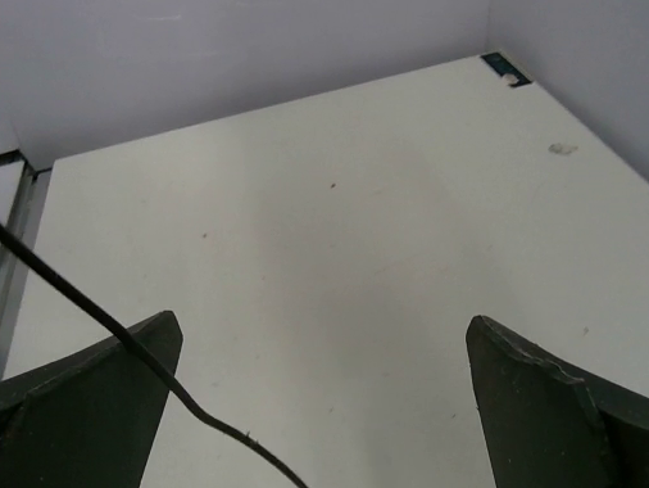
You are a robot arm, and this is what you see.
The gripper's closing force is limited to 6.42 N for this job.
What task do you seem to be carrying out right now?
No clear task is visible, as my open gripper is just hovering with nothing in its grasp.
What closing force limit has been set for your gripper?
The closing force limit is 6.42 N.
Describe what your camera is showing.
Two dark gripper fingers are spread apart above a pale, slightly marked flat surface bordered by plain greyish walls, with a black cable crossing the lower left and a small dark patch in the far right corner.
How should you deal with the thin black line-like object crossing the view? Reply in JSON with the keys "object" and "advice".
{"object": "black cable", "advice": "Keep it clear of the fingers and move slowly so it does not snag or get pinched."}
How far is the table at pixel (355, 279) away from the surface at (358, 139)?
About 25.0 cm
